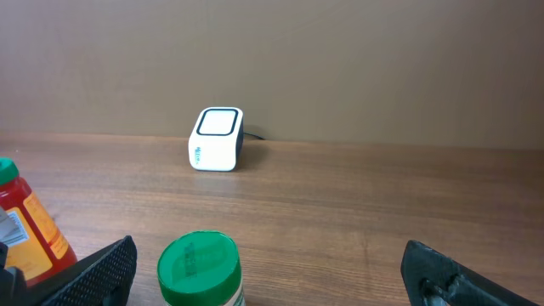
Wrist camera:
from the fingertips, is the barcode under 20 inches away
Yes or no?

Yes.

